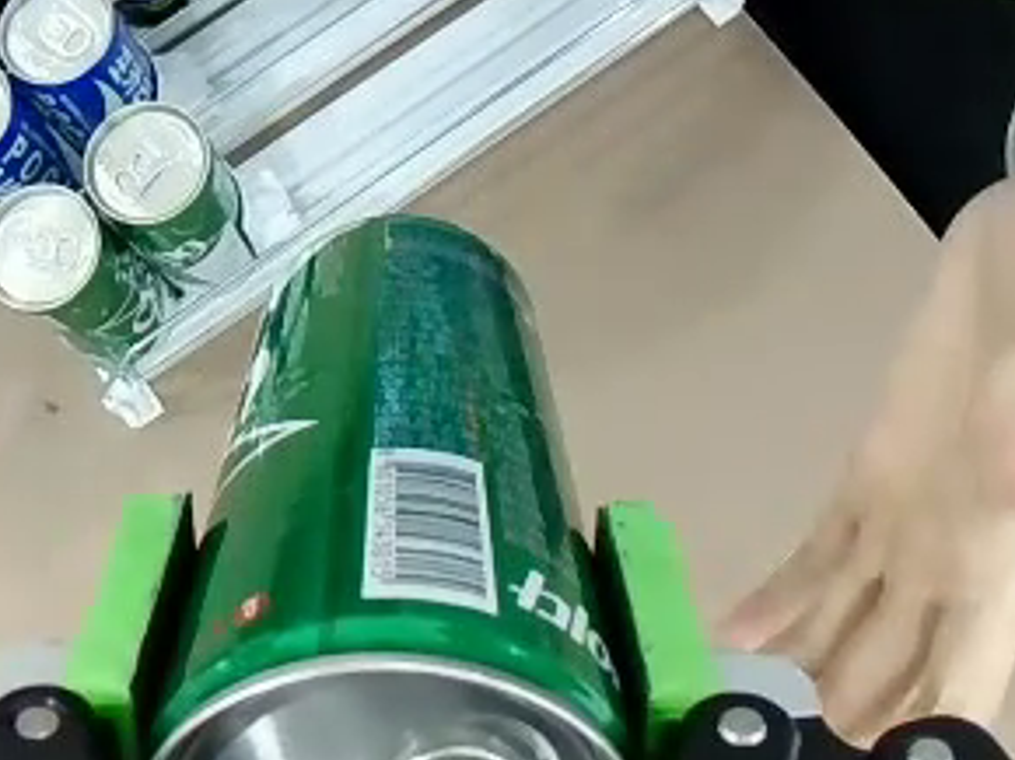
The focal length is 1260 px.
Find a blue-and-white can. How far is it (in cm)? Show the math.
Location: (75, 61)
Endpoints: (26, 90), (119, 22)
Span in the image = sqrt((119 - 26)^2 + (90 - 22)^2) = 115 px
Real span ≈ 4.8 cm
Depth = focal length * real span / span in the image = 1260 * 4.8 / 115 = 52.6 cm
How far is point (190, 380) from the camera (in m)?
0.611
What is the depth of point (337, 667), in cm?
9.6
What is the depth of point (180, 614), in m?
0.125
